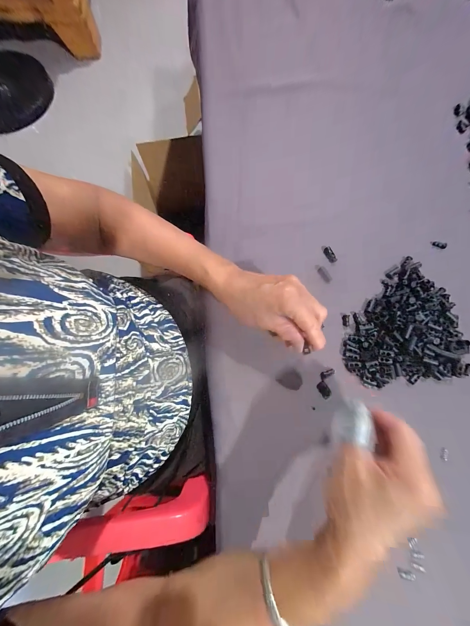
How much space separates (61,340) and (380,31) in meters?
0.861

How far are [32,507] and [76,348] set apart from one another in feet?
0.386

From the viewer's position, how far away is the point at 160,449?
1.006ft

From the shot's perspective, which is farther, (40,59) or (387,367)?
(40,59)

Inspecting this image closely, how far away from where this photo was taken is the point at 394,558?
26.6cm

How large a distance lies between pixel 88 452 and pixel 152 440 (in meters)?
0.093

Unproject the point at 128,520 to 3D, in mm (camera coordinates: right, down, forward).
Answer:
(-135, 264, 291)

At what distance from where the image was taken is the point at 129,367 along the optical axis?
260 millimetres

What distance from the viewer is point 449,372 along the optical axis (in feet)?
0.960

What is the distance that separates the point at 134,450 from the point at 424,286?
1.429ft

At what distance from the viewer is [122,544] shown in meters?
0.282

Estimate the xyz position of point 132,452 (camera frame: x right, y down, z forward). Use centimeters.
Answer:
(-12.2, 16.7, 27.4)

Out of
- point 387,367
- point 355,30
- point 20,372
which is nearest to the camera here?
point 20,372

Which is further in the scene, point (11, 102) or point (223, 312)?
point (11, 102)

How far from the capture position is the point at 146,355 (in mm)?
284

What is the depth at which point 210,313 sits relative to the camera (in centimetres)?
32.1

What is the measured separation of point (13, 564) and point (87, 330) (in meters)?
0.168

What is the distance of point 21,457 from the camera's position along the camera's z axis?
16.4cm

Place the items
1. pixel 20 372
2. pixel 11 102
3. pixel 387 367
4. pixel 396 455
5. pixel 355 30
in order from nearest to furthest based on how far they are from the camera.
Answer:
pixel 20 372
pixel 396 455
pixel 387 367
pixel 355 30
pixel 11 102

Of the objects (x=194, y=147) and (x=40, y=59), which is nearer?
(x=194, y=147)

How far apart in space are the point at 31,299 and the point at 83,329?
4.5 centimetres

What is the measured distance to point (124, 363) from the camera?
259 millimetres

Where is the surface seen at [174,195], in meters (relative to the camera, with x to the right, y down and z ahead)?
(-0.211, -0.408, 0.798)
